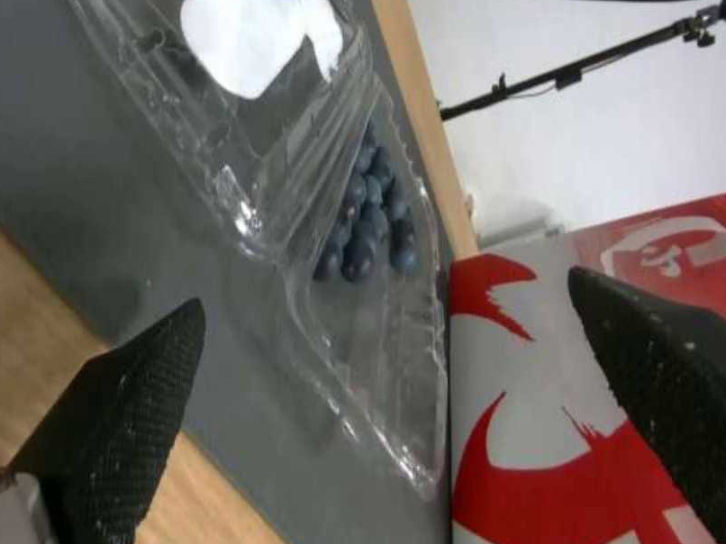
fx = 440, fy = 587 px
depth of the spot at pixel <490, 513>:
13.6 inches
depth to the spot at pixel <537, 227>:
121.0 inches
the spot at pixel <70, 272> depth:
4.2 inches
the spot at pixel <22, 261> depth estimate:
3.8 inches
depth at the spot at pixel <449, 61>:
108.9 inches
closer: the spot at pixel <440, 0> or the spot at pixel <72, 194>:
the spot at pixel <72, 194>
